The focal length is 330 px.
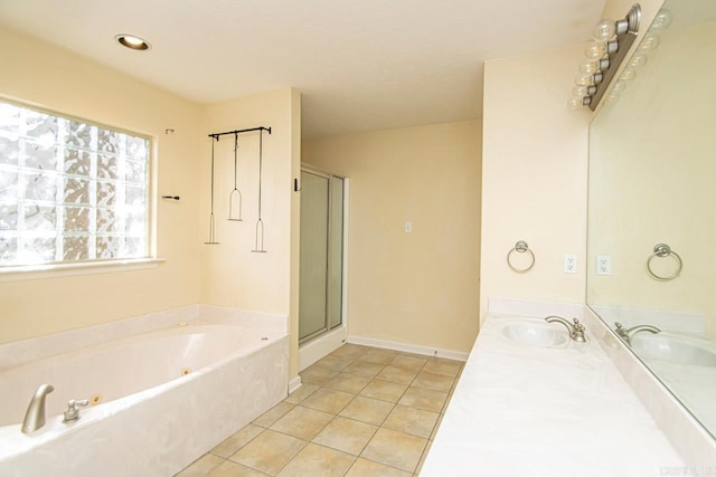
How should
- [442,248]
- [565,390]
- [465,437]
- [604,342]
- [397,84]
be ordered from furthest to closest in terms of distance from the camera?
[442,248] → [397,84] → [604,342] → [565,390] → [465,437]

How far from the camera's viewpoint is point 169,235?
2729 millimetres

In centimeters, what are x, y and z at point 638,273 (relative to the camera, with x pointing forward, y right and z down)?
(119, 100, 12)

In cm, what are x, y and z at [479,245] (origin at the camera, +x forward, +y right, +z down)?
(329, 120, 7)

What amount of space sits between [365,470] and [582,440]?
1.31 metres

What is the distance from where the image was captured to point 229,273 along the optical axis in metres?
2.83

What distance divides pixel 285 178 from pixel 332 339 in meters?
1.88

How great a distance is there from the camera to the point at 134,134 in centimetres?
251

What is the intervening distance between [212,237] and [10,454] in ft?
6.34

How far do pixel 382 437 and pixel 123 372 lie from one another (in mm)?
1735

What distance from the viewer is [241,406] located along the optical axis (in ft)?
6.93

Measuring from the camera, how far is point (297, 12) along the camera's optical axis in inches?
66.4

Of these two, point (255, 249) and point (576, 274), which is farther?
point (255, 249)

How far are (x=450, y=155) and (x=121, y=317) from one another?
316 cm

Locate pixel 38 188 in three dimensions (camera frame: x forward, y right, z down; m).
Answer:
(1.98, -1.90, -0.30)

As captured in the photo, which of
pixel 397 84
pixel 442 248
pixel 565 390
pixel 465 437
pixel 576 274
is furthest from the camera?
pixel 442 248

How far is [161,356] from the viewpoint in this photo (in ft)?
7.89

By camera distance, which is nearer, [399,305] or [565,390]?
[565,390]

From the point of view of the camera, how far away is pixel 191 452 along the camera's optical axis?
5.85 ft

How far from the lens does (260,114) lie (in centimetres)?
270

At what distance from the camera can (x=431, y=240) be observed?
353 centimetres

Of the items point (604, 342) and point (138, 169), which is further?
point (138, 169)

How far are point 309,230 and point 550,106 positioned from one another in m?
2.23
